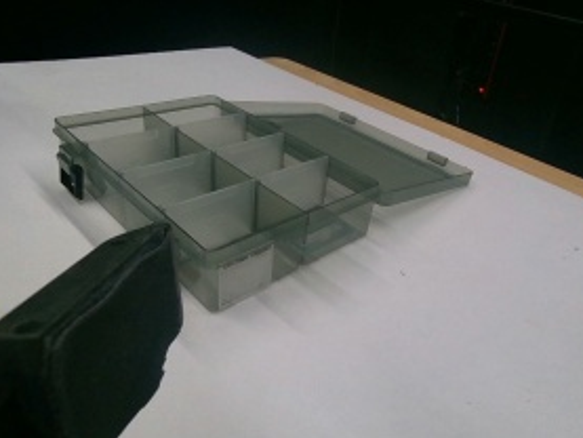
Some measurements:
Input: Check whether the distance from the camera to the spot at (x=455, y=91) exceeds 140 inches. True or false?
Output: false
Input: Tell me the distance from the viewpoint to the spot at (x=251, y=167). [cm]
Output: 34.7 centimetres
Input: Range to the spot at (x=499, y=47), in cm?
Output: 177.5 centimetres
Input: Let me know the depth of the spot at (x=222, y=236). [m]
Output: 0.291 metres
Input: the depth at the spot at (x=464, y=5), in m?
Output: 1.160 metres
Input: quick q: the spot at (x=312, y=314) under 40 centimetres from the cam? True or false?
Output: true
